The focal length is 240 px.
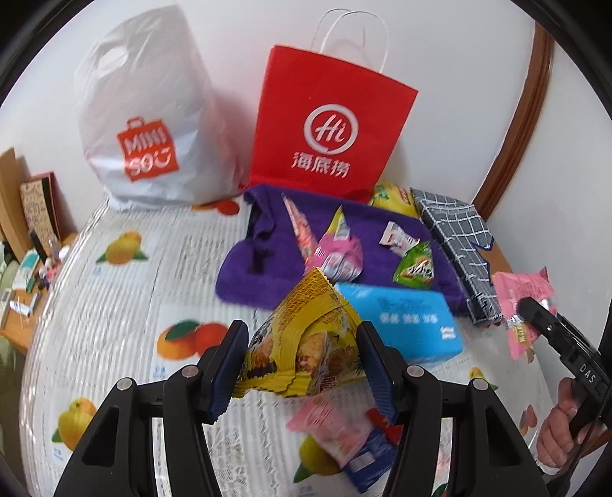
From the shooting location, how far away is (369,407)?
0.204 metres

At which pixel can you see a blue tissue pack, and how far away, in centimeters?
(402, 325), 21.2 centimeters

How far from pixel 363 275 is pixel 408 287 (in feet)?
0.259

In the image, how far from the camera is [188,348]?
8.03 inches

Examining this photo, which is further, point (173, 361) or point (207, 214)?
point (207, 214)

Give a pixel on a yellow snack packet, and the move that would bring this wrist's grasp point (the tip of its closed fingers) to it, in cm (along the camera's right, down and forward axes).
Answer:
(302,344), offset (0.1, -0.6, -4.8)

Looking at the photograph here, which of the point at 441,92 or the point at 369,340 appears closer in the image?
the point at 369,340

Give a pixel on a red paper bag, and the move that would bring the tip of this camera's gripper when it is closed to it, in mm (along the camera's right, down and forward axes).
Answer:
(329, 134), offset (43, -238, 192)

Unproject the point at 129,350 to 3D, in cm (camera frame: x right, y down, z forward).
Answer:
(-17.5, 8.6, 18.0)

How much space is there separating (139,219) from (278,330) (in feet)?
1.120

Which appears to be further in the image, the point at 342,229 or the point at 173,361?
the point at 342,229

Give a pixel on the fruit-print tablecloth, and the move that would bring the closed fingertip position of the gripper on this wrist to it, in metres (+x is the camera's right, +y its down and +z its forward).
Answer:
[115,325], offset (-0.203, 0.030, 0.060)

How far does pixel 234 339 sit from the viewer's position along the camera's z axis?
90mm

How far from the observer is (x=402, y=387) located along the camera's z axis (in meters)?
0.065

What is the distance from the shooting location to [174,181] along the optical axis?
0.294m

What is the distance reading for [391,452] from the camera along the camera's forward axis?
0.155 metres

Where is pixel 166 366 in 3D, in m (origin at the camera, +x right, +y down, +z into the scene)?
(-0.131, 0.097, 0.184)

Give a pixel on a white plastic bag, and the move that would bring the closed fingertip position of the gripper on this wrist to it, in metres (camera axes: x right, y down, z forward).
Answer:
(149, 126), offset (-0.198, -0.216, 0.088)

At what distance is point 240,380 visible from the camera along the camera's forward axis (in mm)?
89

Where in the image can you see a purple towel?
(268, 249)

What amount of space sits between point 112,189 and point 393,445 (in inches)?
19.56

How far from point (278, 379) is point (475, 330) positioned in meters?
0.391

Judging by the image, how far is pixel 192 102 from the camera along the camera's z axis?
0.217 m
